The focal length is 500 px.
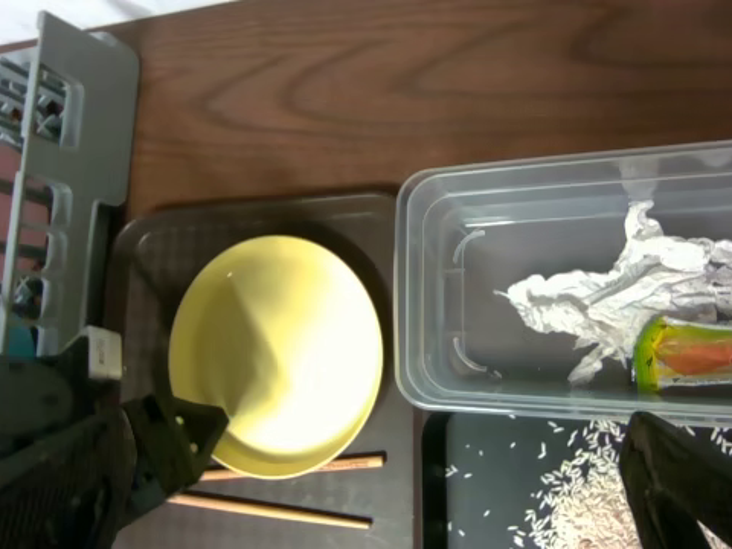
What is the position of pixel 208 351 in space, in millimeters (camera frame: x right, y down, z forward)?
(-134, 65, 421)

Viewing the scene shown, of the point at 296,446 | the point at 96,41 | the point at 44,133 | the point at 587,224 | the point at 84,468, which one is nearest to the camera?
the point at 84,468

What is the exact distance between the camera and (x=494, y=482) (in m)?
0.34

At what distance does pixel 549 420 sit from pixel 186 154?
384 mm

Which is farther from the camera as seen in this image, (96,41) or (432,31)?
(96,41)

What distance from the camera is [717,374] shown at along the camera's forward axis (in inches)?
11.05

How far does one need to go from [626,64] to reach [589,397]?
240mm

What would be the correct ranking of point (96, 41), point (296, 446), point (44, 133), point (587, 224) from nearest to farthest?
point (587, 224), point (296, 446), point (44, 133), point (96, 41)

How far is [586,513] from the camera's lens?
1.037 ft

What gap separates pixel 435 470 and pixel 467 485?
0.02 metres

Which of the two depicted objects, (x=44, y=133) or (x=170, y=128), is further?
(x=170, y=128)

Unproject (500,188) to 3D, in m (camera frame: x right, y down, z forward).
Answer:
(0.084, -0.053, 0.305)

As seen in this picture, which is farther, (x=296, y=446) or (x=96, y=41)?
(x=96, y=41)

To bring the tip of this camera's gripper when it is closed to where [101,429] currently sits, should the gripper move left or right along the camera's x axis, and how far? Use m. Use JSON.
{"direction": "left", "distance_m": 0.047}

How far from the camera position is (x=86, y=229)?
44.0 cm

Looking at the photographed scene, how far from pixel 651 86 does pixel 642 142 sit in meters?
0.04

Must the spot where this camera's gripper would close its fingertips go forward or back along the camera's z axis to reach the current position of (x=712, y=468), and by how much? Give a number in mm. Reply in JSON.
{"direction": "back", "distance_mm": 25}

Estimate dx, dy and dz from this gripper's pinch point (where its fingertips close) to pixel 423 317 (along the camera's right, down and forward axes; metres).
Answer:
(0.031, -0.010, 0.184)

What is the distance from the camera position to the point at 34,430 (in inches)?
8.64

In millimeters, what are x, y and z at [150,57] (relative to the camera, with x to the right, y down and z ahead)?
(-218, -219, 498)

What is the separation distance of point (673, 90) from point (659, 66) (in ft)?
0.07

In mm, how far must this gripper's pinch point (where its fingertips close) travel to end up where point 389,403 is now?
280

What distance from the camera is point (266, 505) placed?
38.8 cm

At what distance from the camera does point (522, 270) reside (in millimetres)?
351

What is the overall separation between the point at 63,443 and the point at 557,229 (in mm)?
331

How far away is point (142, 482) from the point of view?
29.8cm

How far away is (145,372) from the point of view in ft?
1.45
